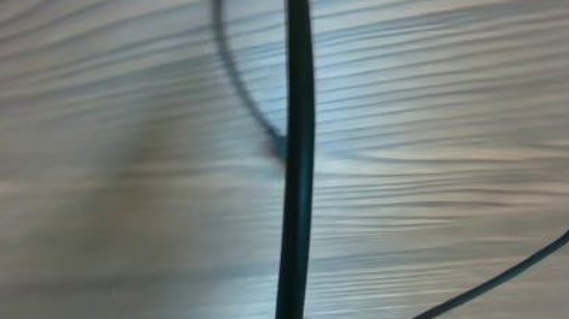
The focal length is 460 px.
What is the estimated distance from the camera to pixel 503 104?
0.33 metres

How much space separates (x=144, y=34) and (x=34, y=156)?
0.334 feet

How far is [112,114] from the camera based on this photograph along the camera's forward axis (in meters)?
0.29

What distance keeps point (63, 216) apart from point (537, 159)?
13.05 inches

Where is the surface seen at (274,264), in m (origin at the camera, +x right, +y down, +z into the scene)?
(-0.007, 0.073, 0.315)

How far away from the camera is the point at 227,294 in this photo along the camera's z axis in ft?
1.02

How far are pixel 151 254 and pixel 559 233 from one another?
30.1cm

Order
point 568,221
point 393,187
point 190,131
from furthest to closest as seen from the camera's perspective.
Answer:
point 568,221
point 393,187
point 190,131

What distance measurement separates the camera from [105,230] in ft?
0.98

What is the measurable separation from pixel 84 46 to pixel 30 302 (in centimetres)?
16.8

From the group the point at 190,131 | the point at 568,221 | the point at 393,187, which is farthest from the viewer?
the point at 568,221

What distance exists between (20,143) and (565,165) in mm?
376

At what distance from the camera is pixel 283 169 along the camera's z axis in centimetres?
31.8

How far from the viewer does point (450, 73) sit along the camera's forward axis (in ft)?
1.05

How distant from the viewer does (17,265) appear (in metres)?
0.29

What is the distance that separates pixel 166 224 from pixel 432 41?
0.710 ft

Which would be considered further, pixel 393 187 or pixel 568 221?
pixel 568 221

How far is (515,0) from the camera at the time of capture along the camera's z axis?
1.061 feet

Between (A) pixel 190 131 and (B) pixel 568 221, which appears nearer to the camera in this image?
(A) pixel 190 131

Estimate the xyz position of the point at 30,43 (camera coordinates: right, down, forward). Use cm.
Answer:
(-15.3, -6.9, 28.4)

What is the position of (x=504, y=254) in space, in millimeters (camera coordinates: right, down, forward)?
(165, 72, 338)

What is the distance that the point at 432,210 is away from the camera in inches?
12.88

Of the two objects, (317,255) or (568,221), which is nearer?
(317,255)
